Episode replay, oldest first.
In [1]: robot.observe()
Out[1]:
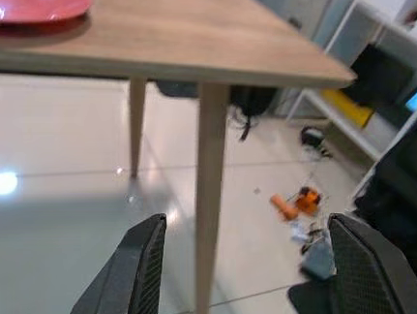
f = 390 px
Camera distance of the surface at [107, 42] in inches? Roughly 15 in.
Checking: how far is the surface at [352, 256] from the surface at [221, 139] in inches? Roughly 20 in.
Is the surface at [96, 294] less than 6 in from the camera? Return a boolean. True
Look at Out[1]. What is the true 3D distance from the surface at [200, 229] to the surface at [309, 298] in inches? Roughly 21 in.
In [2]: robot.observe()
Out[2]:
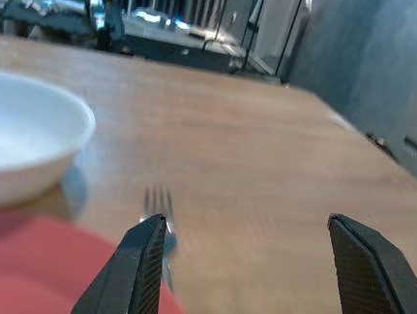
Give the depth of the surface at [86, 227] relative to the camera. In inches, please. Roughly 10 in.
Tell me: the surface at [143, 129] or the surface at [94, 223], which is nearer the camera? The surface at [94, 223].
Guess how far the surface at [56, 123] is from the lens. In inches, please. Roughly 12 in.
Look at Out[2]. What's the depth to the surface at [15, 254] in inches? Roughly 8 in.
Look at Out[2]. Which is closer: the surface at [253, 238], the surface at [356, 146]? The surface at [253, 238].
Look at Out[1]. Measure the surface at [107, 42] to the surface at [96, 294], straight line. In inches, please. Roughly 13 in.
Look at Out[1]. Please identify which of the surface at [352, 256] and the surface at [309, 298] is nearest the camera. The surface at [352, 256].
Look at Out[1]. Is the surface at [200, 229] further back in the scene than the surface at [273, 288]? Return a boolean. False
